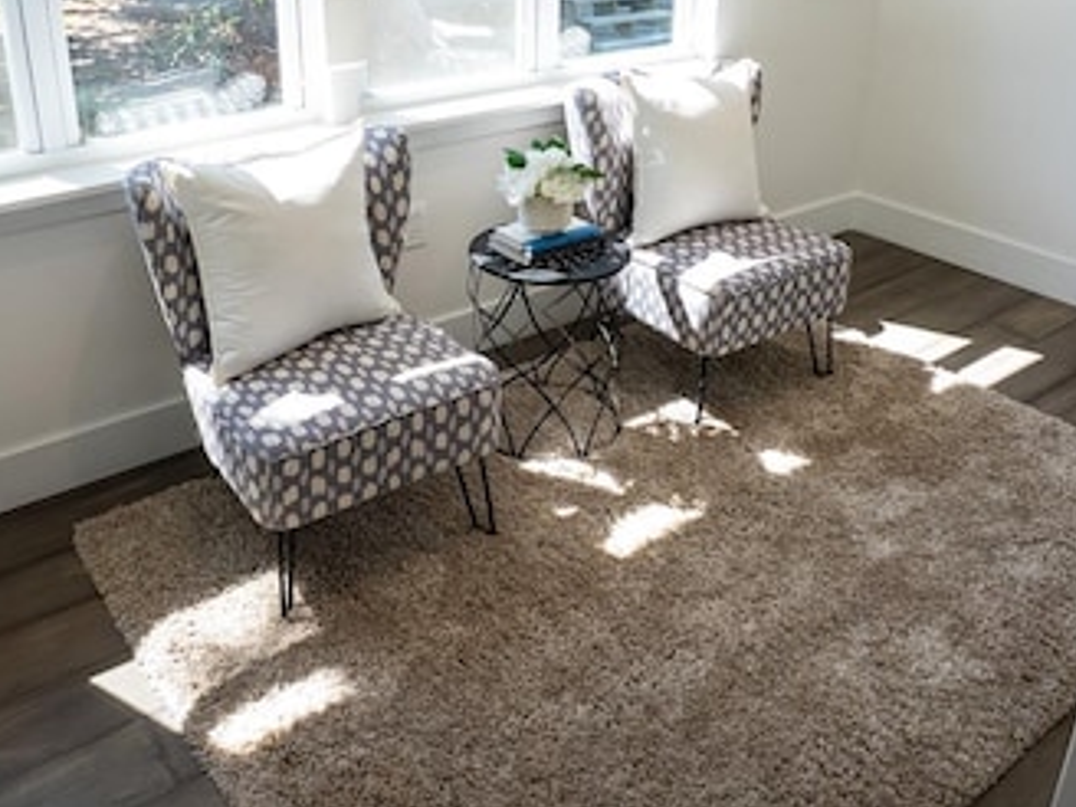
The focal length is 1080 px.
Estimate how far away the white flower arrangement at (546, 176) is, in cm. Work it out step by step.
Endpoints: (501, 177), (602, 176)
Actual size ≈ 26.3 cm
Size in pixels = √((602 - 501)² + (177 - 176)²) = 101 px
Distance from the camera = focal length × actual size / size in pixels = 1080 × 26.3 / 101 = 281.2 cm
